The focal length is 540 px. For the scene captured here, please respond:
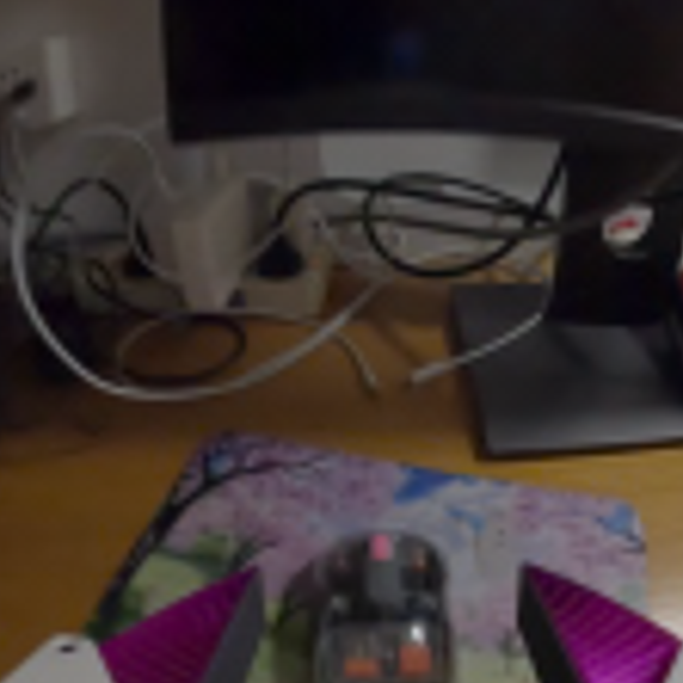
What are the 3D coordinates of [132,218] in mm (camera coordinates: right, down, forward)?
(-170, -100, 405)

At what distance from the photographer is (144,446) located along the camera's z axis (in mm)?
324

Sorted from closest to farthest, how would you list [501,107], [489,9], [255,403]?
[489,9]
[501,107]
[255,403]

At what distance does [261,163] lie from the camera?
43.1 cm

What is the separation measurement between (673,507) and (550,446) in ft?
0.280

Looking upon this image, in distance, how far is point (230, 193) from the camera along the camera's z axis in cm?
39.6

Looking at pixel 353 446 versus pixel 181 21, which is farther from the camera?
pixel 353 446

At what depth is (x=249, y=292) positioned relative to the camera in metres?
0.427

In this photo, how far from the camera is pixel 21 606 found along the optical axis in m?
0.225

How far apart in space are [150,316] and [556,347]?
1.083 ft

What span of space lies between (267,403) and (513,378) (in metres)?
0.164

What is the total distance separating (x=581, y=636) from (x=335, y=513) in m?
0.184

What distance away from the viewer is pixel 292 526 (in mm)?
270

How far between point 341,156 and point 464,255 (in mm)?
149

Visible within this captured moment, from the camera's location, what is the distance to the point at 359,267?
1.595 feet

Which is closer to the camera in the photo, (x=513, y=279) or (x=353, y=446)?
(x=353, y=446)

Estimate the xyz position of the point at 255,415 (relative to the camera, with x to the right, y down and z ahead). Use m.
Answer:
(-0.056, 0.047, 0.344)

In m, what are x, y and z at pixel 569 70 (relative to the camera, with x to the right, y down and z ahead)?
(0.097, -0.122, 0.201)

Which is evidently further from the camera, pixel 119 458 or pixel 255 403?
pixel 255 403

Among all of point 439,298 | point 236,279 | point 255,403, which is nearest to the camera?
point 255,403

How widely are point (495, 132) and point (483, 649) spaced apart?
23.1 cm

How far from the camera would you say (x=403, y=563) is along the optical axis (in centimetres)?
21.2

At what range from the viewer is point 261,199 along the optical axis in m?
0.435
